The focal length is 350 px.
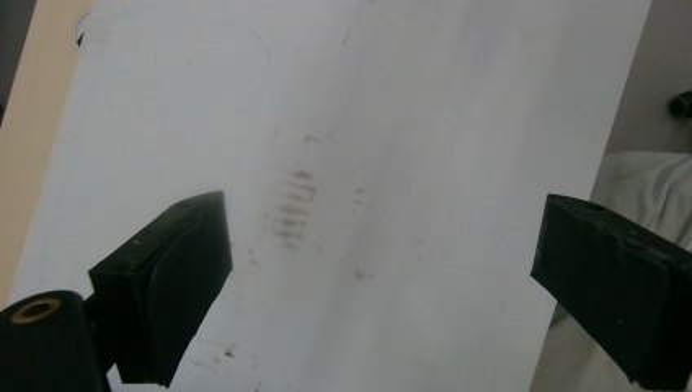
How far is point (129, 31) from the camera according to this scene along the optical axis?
1.158ft

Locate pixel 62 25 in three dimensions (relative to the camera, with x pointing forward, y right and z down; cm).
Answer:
(38.9, -31.3, -18.9)

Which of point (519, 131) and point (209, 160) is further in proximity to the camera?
point (209, 160)

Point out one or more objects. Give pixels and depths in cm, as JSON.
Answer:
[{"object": "white paper sheet", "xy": [392, 164], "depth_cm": 31.1}]

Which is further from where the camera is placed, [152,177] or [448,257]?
[152,177]

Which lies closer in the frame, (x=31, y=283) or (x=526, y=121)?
(x=526, y=121)

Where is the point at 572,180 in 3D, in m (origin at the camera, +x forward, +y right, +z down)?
(0.290, 0.188, -0.012)

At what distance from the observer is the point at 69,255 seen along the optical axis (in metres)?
0.353

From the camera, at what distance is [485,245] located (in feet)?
0.975

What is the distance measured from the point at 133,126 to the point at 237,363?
25.0 cm

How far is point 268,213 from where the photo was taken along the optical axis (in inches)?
12.80

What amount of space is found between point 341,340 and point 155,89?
299mm

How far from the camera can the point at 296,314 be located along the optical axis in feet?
1.042

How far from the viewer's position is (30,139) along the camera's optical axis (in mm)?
374

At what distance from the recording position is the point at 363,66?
0.318 meters

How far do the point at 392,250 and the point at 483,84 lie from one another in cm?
16.4

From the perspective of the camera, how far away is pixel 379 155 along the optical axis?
0.313m

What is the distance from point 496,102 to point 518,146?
0.137ft
